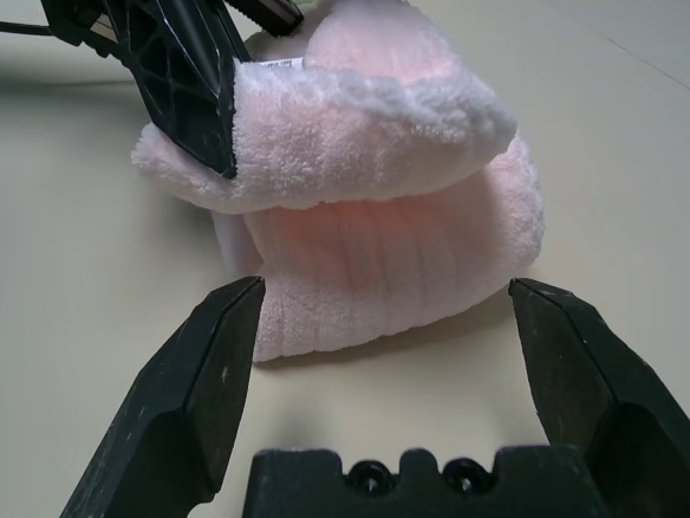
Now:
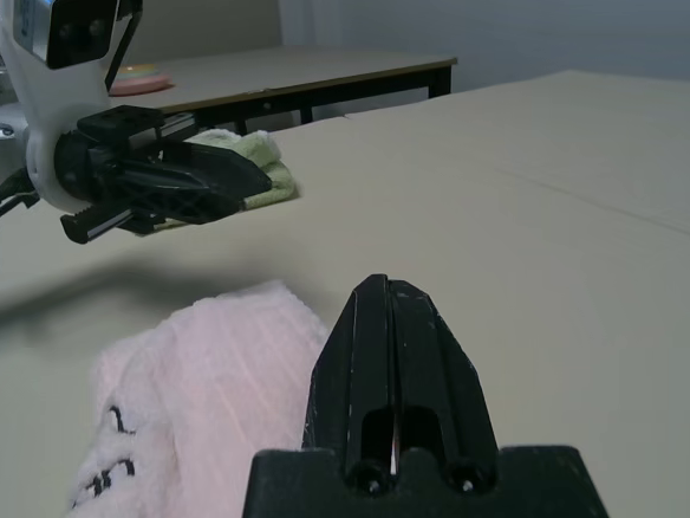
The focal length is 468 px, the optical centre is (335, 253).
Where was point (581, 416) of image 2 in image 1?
[632, 261]
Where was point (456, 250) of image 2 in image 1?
[549, 103]
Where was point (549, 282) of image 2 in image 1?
[634, 155]
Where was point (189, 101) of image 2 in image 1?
out of view
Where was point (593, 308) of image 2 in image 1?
[669, 187]
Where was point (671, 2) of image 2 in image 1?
out of view
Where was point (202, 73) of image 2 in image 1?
out of view
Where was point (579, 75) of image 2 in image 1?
out of view
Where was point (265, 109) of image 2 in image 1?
out of view
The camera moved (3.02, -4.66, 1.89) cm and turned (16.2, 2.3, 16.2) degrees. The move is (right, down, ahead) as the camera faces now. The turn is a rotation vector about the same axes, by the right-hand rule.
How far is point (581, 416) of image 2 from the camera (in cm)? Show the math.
In image 1: (632, 261)
Lens distortion: small
Corrected for the turn = (632, 261) rotated by (-16.2, -2.3, -16.2) degrees = (621, 311)
Disparity in y = 311 − 416 = -105 px
Pixels from centre = 311 − 253 = 58 px
Depth = (focal length × move down − pixels from centre × move ahead) / disparity = (468 × (-4.66) − 58 × 1.89) / (-105) = (-2180.88 − 109.62) / (-105) = -2290.5 / (-105) = 21.8 cm
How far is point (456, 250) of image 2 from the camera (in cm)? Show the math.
In image 1: (549, 103)
Lens distortion: small
Corrected for the turn = (549, 103) rotated by (-16.2, -2.3, -16.2) degrees = (486, 193)
Disparity in y = 193 − 250 = -57 px
Pixels from centre = 193 − 253 = -60 px
Depth = (focal length × move down − pixels from centre × move ahead) / disparity = (468 × (-4.66) − (-60) × 1.89) / (-57) = (-2180.88 − (-113.4)) / (-57) = -2067.48 / (-57) = 36.3 cm
